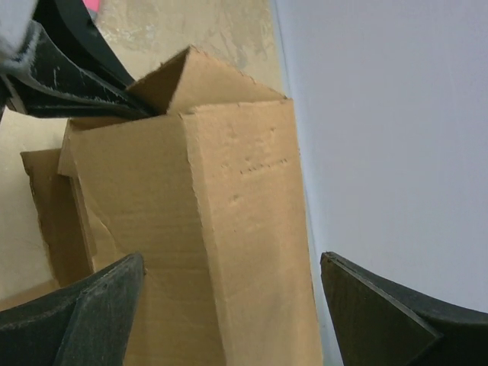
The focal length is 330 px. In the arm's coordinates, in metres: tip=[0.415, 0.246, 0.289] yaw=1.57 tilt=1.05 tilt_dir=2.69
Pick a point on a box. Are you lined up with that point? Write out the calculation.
Box: pixel (184, 177)
Where the gripper would land, going straight down: (232, 246)
Error right in the image ≈ -0.027 m
Error up in the image ≈ 0.028 m
Image right, in the arm's axes = (cos(yaw), sin(yaw)) = (cos(1.57), sin(1.57)) = (0.001, 1.000)
Image up, in the arm's axes = (-sin(yaw), cos(yaw)) = (-1.000, 0.001)
Move = error right × image right + error up × image up = -0.027 × (0.001, 1.000) + 0.028 × (-1.000, 0.001) = (-0.028, -0.027) m
Target = tip + move = (0.415, 0.246) + (-0.028, -0.027) = (0.387, 0.219) m
Distance to move = √((-0.028)² + (-0.027)²) = 0.039 m
Lined up (within 0.02 m)? 0.039 ≥ 0.02, so no
